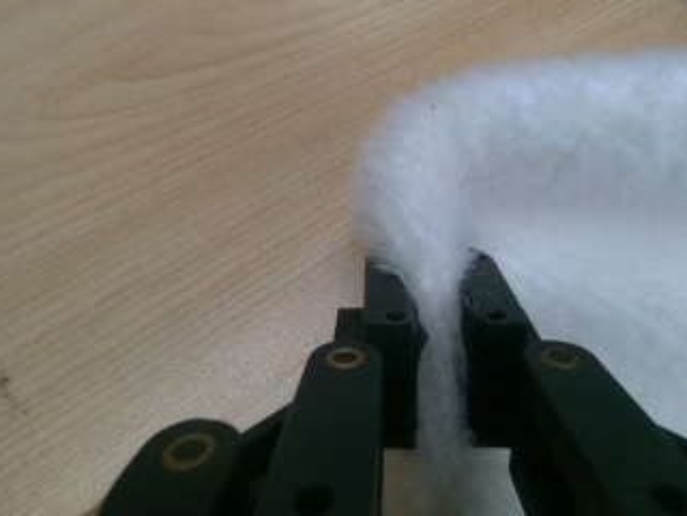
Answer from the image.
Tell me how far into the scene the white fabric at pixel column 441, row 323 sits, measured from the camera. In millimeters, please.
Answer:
87 mm
